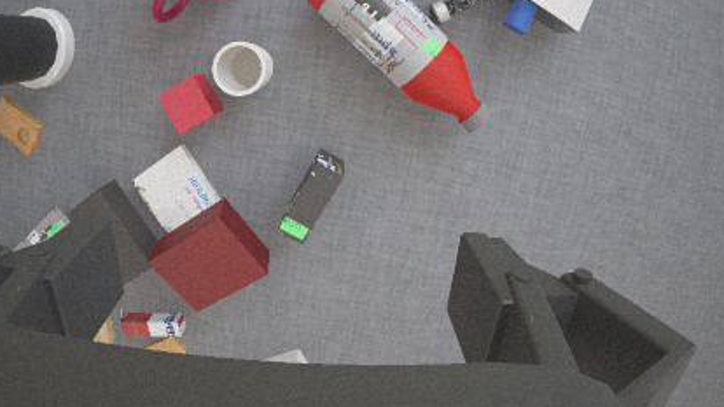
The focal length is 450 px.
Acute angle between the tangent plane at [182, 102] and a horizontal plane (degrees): 0
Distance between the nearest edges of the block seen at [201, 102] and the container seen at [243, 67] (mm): 22
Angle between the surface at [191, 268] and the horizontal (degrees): 12
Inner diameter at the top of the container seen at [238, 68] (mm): 41
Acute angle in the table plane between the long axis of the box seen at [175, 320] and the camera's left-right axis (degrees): 4
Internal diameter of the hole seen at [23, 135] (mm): 21
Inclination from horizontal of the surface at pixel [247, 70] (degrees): 0
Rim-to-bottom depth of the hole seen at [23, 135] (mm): 8
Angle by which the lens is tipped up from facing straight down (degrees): 18
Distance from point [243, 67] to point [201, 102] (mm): 55
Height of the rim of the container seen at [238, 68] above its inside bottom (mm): 48
